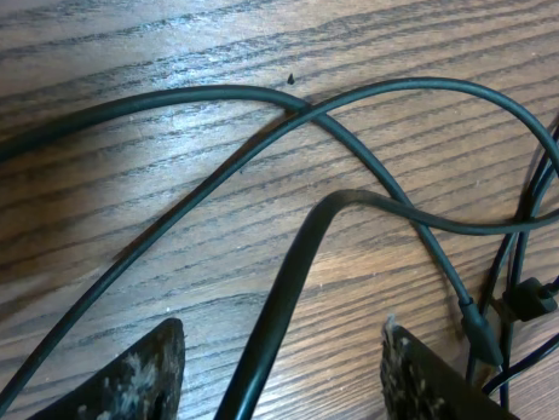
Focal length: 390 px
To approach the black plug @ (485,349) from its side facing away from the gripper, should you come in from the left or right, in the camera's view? right
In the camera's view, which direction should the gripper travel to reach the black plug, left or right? right
